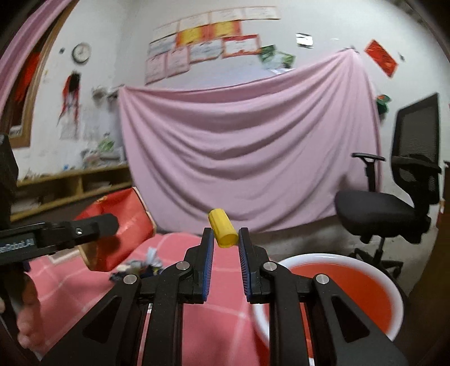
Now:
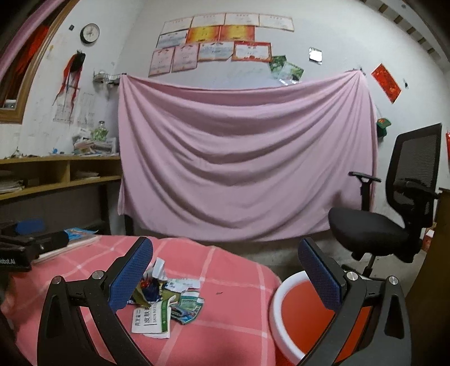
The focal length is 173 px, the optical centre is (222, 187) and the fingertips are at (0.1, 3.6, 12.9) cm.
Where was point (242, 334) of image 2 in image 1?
[222, 314]
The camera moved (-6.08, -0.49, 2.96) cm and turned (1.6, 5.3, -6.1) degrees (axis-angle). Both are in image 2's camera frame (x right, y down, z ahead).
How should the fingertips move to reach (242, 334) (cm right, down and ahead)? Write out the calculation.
In image 1: (222, 314)
Lens distortion: too large to triangulate
Depth by eye: about 15.1 cm
Right of the camera: about 2.4 cm
Down from the camera: about 17.6 cm
Offset = (right, down, depth) - fingertips = (2.4, 17.6, 15.1) - (0.1, 3.6, 12.9) = (2.3, 14.0, 2.2) cm
Is that point where the fingertips would close? no
